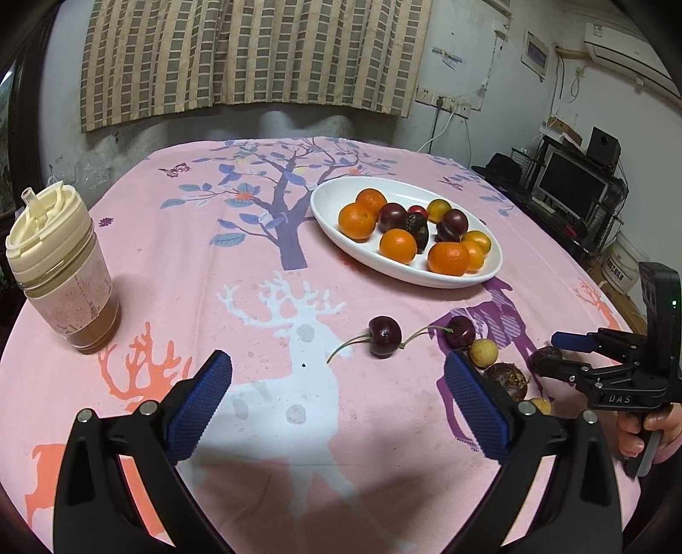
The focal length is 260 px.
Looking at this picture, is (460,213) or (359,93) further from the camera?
(359,93)

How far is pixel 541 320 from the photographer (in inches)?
9.70

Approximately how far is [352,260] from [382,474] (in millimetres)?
199

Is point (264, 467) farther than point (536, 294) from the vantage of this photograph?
No

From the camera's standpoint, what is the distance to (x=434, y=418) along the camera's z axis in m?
0.157

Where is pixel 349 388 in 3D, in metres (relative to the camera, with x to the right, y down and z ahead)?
(0.009, 0.074, 0.170)

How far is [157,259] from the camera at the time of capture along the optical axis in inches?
8.95

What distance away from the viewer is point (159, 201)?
12.19 inches

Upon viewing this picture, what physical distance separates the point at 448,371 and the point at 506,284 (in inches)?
9.81

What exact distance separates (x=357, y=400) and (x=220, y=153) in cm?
54.9

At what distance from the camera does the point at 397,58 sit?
74.3 cm

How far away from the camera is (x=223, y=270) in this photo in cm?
23.3

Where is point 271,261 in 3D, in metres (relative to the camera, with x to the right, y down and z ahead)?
(-0.065, -0.019, 0.254)

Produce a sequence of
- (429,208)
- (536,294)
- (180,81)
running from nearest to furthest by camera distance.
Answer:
(536,294) < (429,208) < (180,81)

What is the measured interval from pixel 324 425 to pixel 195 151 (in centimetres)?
59.9

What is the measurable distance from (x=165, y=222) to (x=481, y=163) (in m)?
1.547

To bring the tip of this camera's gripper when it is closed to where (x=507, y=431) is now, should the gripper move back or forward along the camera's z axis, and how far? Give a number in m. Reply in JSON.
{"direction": "back", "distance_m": 0.074}

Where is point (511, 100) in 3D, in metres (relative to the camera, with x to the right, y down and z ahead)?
(1.001, -1.034, 0.986)

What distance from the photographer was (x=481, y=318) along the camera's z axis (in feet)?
0.777

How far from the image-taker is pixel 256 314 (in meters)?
0.204

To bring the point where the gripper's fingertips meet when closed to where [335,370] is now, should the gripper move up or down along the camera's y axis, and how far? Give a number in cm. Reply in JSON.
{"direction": "down", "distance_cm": 2.9}

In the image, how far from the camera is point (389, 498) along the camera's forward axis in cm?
11.2

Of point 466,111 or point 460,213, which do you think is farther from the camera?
point 466,111

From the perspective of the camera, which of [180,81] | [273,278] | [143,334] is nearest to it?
[143,334]

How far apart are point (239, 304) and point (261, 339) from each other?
4.0cm

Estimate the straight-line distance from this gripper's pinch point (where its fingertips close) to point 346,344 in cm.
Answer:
6.7

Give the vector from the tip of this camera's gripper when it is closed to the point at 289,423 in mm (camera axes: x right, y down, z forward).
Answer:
(-29, 54, 13)
